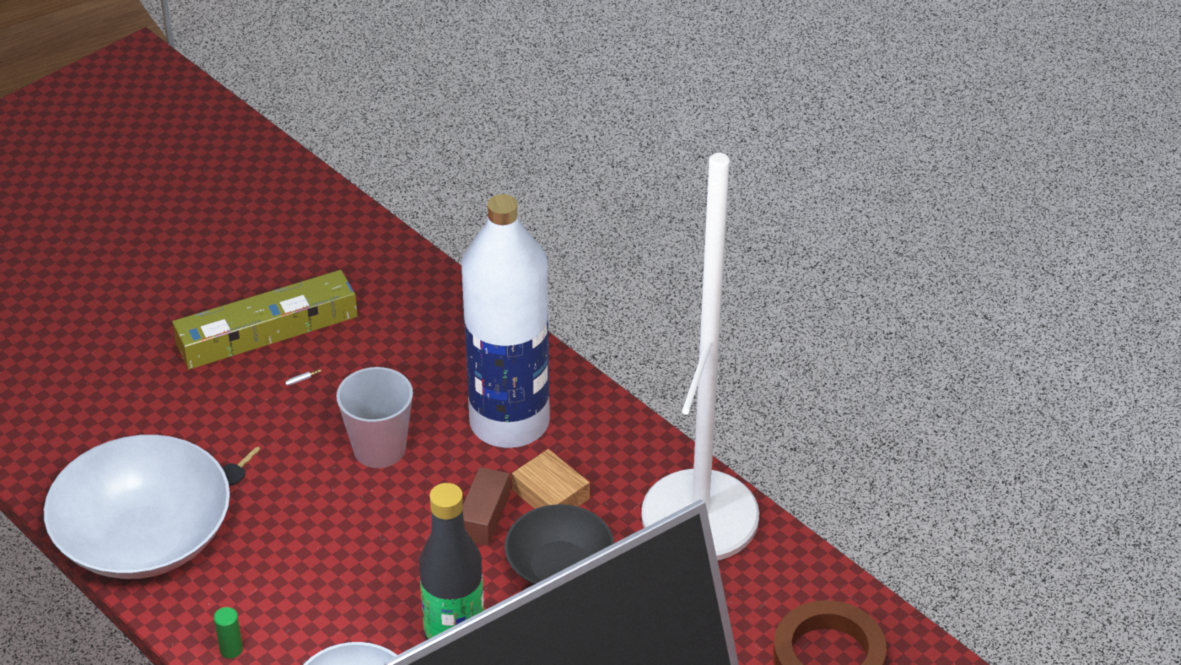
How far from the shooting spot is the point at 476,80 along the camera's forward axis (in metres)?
4.044

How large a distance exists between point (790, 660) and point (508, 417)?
0.418 m

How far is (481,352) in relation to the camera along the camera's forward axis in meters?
2.380

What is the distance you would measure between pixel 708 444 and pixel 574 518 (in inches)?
6.69

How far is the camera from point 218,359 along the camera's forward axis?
256.3cm

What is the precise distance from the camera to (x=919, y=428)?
135.36 inches

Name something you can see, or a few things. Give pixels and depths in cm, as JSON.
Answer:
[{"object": "bowl", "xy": [137, 505], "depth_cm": 240.3}, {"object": "bottle", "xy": [449, 565], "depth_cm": 214.7}]

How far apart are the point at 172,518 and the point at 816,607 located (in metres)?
0.679

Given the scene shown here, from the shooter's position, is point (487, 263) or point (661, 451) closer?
point (487, 263)

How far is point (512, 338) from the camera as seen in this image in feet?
7.731

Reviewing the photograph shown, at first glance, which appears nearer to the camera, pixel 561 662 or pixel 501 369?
pixel 561 662

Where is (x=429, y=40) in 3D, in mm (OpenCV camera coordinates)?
(-291, -529, 4129)

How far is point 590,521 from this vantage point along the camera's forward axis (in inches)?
92.98

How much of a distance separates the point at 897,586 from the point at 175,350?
1158 millimetres

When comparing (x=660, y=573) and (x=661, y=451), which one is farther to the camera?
(x=661, y=451)

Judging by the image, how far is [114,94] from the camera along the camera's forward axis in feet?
9.548

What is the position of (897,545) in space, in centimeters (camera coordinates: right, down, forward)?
(44.0, 30.6, 327.2)

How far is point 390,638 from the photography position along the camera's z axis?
2.283 metres
